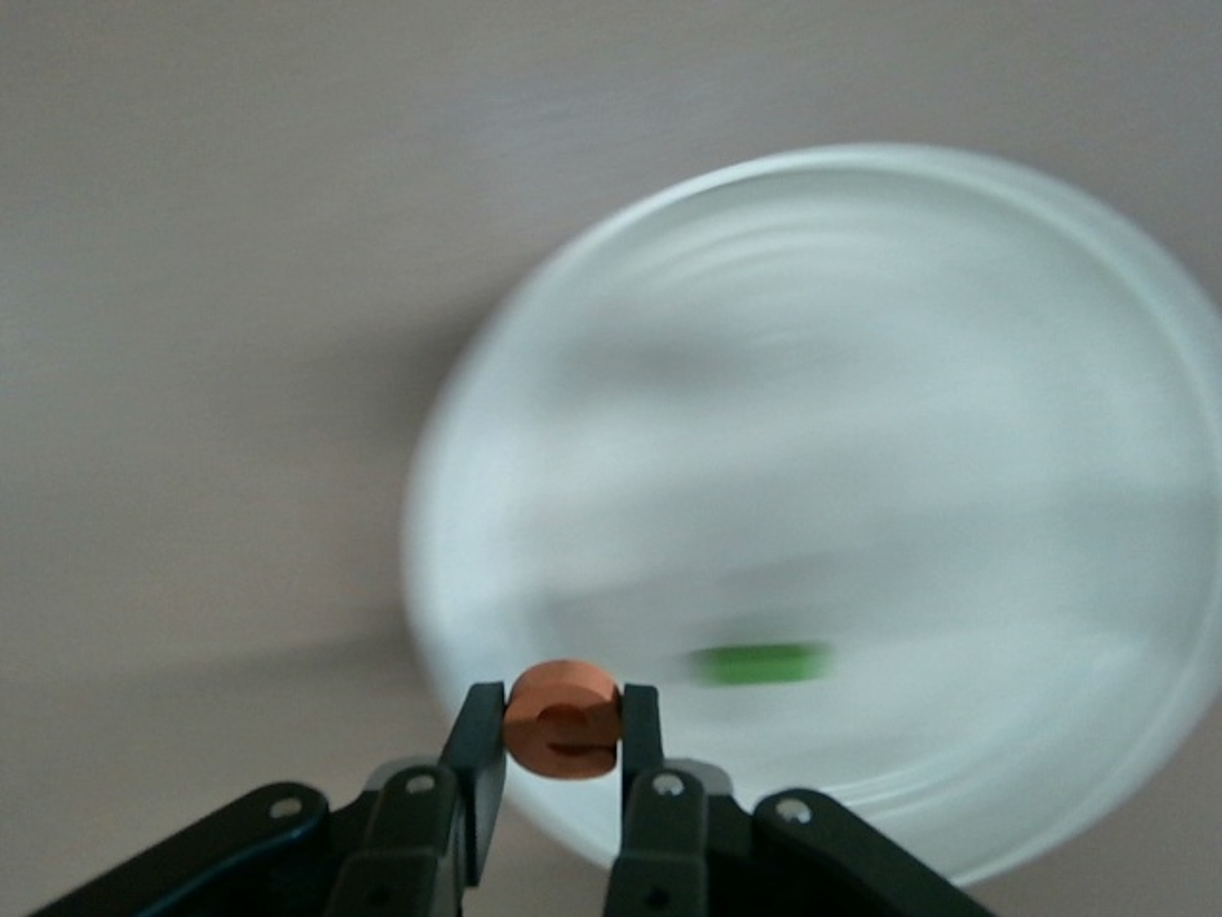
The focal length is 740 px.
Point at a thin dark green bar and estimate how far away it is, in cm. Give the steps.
Location: (760, 665)
Edges: (692, 668), (829, 660)
Apparent size = √((829 − 692)² + (668 − 660)²) = 137 px
True size ≈ 3.8 cm
Distance = focal length × true size / apparent size = 740 × 3.8 / 137 = 20.5 cm
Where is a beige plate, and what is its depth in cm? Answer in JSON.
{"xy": [860, 383], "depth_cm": 18.8}
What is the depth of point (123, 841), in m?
0.243
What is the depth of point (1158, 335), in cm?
16.7
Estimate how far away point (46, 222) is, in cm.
19.1
